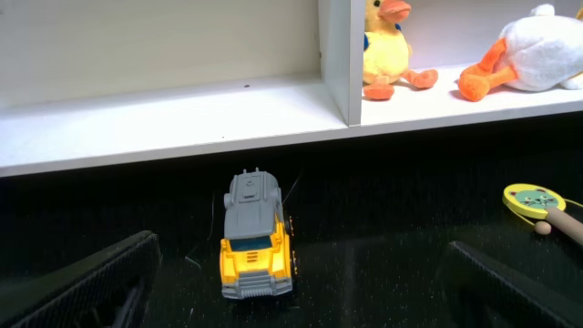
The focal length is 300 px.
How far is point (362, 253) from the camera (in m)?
0.279
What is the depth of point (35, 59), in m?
0.416
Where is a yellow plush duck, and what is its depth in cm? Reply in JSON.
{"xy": [387, 49], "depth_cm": 33.5}
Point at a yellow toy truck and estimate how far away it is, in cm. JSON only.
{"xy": [258, 256], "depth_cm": 22.7}
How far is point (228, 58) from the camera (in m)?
0.429
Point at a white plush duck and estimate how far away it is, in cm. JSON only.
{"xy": [533, 60], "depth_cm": 29.5}
